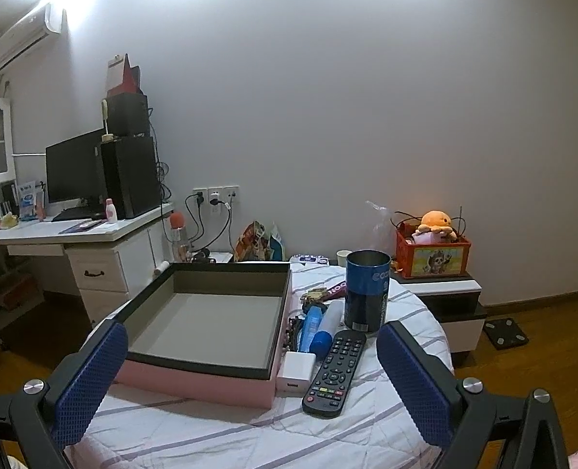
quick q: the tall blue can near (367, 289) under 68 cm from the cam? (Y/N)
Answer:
Y
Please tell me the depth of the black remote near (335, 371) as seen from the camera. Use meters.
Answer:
0.324 m
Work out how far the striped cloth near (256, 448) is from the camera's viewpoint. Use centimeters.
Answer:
22.7 cm
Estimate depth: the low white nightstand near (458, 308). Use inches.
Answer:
44.6 in
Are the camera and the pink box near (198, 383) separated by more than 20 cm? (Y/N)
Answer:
Y
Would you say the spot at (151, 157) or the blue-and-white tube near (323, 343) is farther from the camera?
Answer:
The spot at (151, 157)
